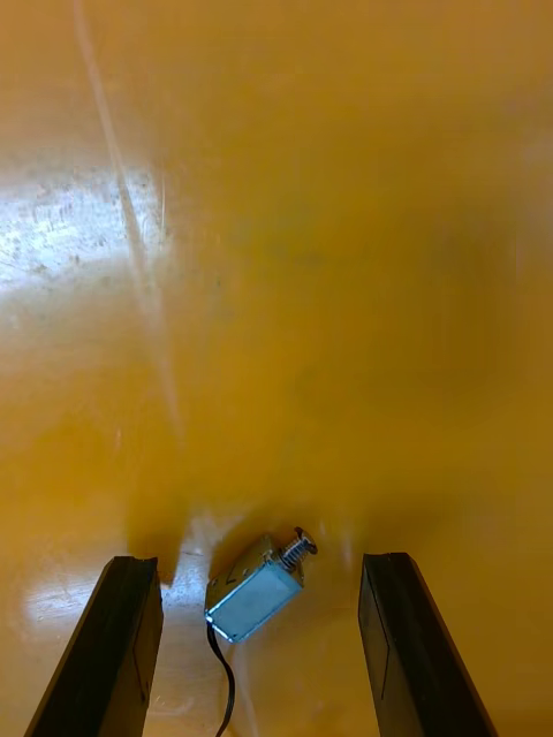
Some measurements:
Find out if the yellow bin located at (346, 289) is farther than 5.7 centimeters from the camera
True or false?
true
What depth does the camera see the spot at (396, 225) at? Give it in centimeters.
8.9 centimeters
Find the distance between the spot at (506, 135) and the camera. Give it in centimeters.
8.5 centimeters
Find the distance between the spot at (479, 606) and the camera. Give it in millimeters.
110 millimeters
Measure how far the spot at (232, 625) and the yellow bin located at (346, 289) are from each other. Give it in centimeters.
7.7 centimeters
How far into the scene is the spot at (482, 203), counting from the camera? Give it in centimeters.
8.8 centimeters
